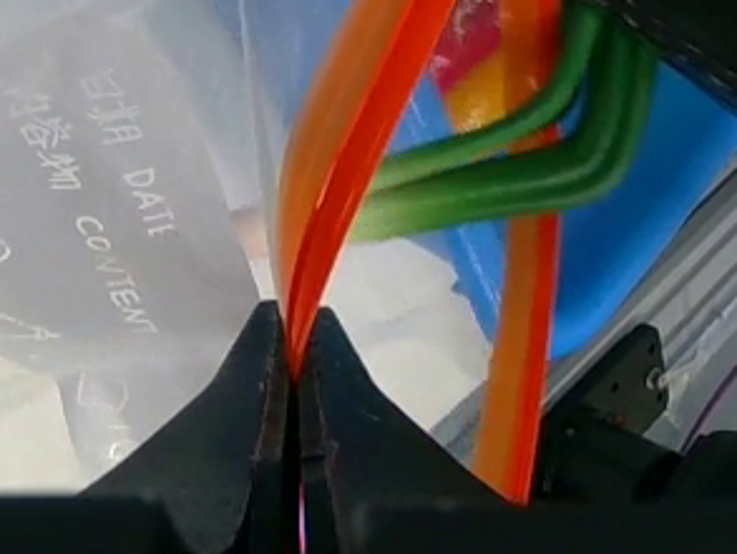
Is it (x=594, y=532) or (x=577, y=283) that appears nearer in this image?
(x=594, y=532)

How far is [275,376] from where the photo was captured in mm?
112

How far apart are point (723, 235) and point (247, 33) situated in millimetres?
438

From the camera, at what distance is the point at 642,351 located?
0.615 metres

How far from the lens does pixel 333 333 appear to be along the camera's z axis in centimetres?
12.8

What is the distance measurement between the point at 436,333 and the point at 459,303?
0.020 metres

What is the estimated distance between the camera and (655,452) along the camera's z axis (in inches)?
21.50

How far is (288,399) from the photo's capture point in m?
0.109

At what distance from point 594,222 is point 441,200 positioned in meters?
0.185

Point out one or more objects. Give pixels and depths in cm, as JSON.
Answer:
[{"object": "onions", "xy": [612, 66], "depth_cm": 20.9}]

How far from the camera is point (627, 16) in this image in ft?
0.670

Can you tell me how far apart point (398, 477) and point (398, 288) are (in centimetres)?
38.6

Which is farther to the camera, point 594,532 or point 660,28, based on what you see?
point 660,28

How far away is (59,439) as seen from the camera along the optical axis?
1.193 ft

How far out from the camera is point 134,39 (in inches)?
12.83

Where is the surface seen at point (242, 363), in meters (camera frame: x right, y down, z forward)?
(-0.015, 0.010, 0.114)

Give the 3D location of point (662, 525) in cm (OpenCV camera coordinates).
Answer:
(1.0, 0.8, 3.4)
